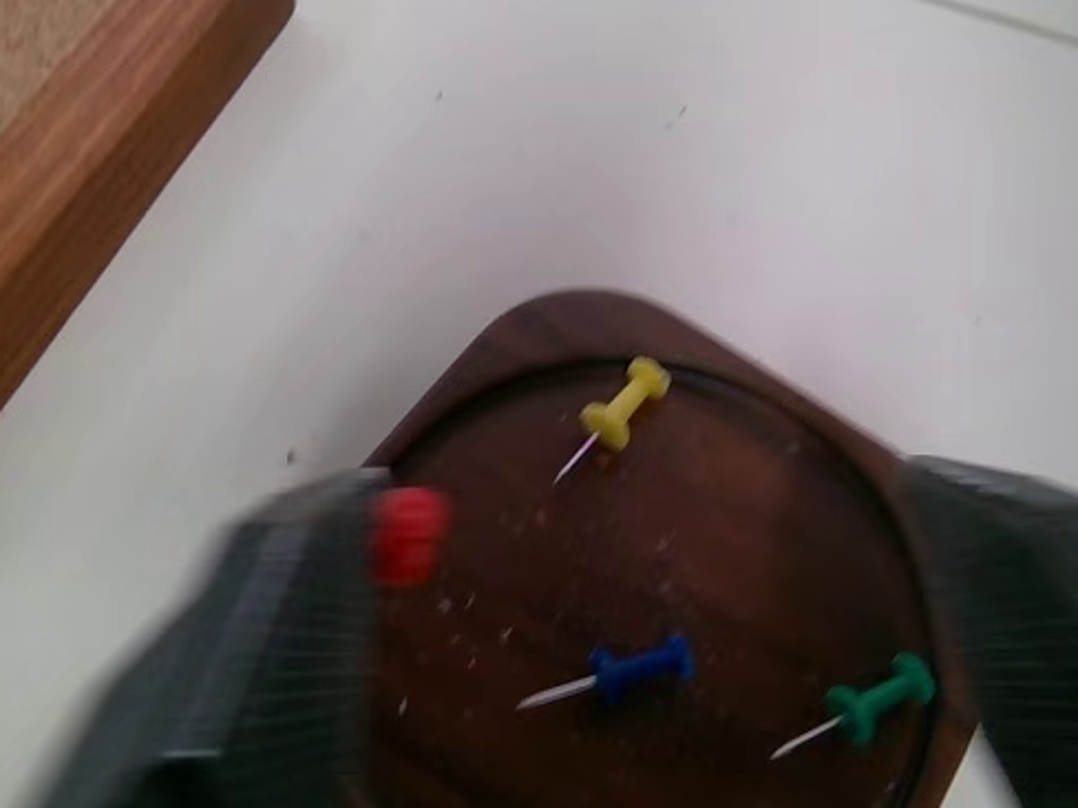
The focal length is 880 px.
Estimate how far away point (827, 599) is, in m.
0.133
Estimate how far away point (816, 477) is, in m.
0.141
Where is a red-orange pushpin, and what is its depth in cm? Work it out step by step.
Position in the image: (606, 422)
Edge pixels: (555, 477), (663, 369)
Span in the image = √((663 − 555)² + (477 − 369)²) = 153 px
Actual span ≈ 2.5 cm
Distance from the camera = focal length × actual span ÷ span in the image = 880 × 2.5 ÷ 153 = 14.4 cm
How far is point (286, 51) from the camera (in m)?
0.179
